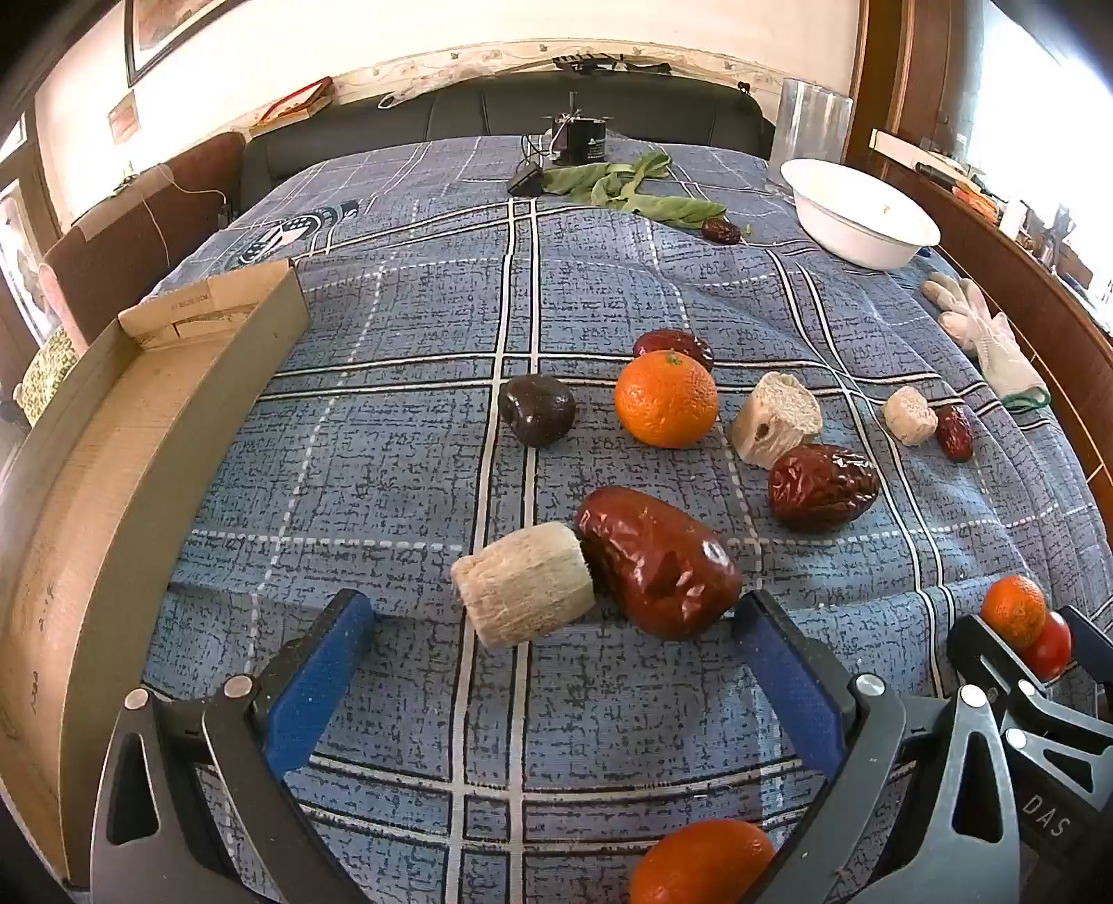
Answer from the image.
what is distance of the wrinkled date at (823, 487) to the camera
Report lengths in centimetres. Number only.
11.2
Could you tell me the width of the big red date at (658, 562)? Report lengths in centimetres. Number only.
2.7
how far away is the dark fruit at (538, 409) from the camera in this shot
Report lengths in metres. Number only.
0.137
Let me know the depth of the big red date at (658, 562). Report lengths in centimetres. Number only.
9.3
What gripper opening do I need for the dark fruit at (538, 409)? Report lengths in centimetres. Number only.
2.4
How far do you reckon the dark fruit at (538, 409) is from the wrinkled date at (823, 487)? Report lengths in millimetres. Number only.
94
